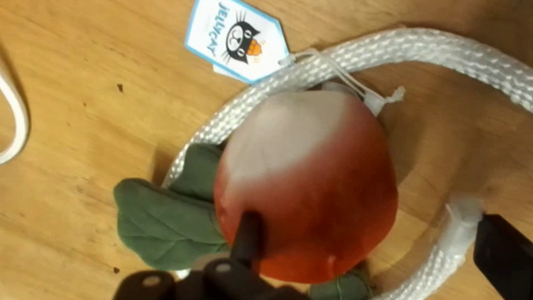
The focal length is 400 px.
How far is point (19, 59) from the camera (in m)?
0.22
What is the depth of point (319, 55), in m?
0.18
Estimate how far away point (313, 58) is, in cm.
18.2
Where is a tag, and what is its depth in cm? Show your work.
Pixel: (234, 37)
Endpoints: (191, 16), (278, 62)
Apparent size = √((278 − 191)² + (62 − 16)²) = 98 px
Actual size ≈ 4.7 cm
Distance from the camera = focal length × actual size ÷ apparent size = 400 × 4.7 ÷ 98 = 19.2 cm
